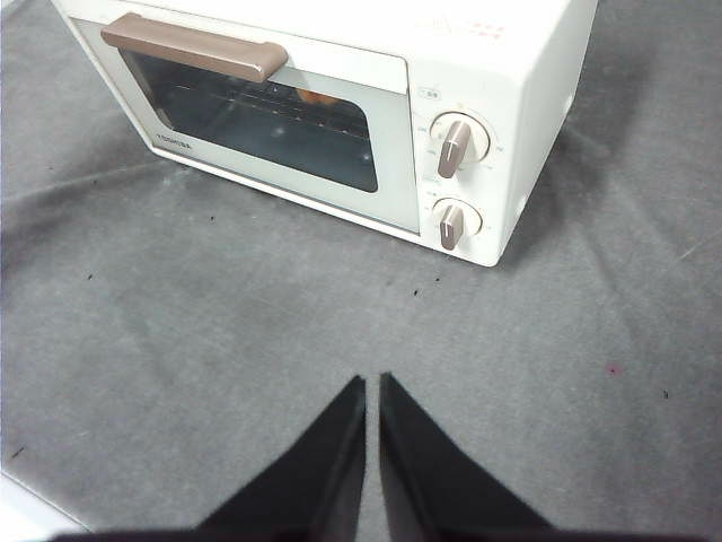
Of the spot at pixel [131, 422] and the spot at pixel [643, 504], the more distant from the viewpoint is the spot at pixel [131, 422].
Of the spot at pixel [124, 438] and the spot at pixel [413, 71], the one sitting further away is the spot at pixel [124, 438].
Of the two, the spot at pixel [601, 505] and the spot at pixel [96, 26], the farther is the spot at pixel [96, 26].
